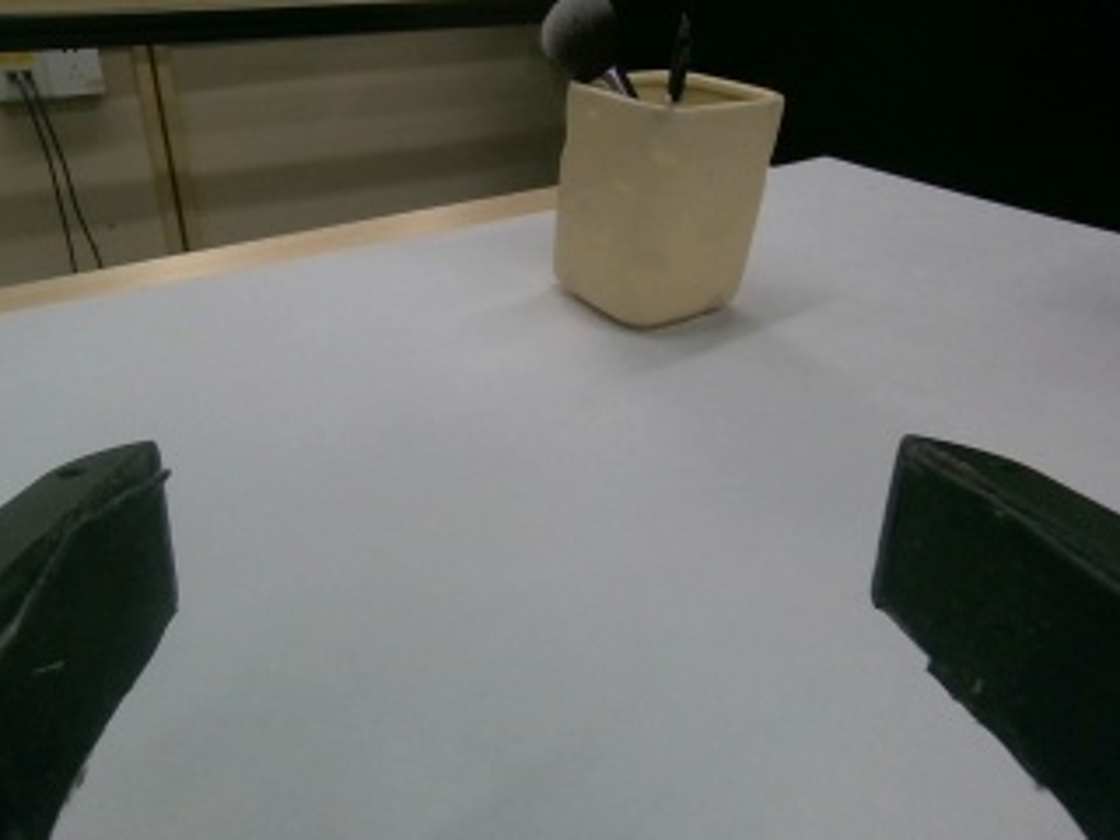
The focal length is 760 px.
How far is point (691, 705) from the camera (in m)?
0.20
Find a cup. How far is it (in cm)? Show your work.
Pixel: (666, 194)
Endpoints: (653, 325), (674, 102)
Size in the image = √((674 - 653)² + (325 - 102)²) = 224 px
True size ≈ 10.4 cm
Depth = focal length · true size / size in the image = 760 · 10.4 / 224 = 35.3 cm
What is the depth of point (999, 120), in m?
0.91
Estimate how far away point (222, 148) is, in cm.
146.7
